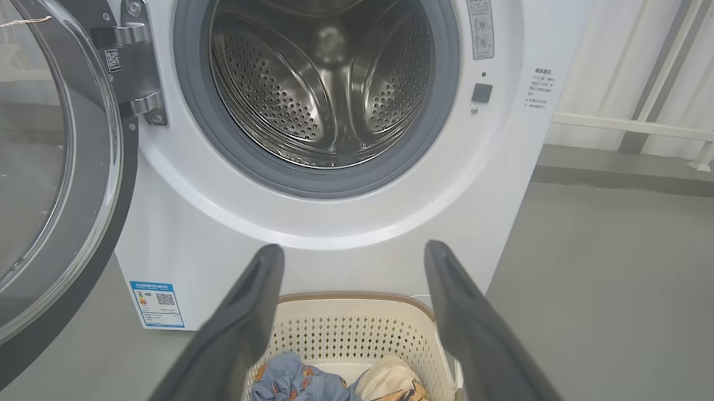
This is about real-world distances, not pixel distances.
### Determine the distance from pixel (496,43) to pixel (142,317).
Best guess: 65.5 centimeters.

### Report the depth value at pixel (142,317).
Pixel (142,317) sits about 58.8 centimeters away.

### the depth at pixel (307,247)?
Depth: 52.7 centimeters.

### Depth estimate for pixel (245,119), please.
I'd say 47.0 centimeters.

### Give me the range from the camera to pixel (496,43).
40.1 centimeters or so.

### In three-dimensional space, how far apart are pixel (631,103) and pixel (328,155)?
The distance is about 142.1 centimeters.

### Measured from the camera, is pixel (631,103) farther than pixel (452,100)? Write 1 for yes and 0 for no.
1

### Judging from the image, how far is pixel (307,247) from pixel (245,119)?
Just about 19.9 centimeters.

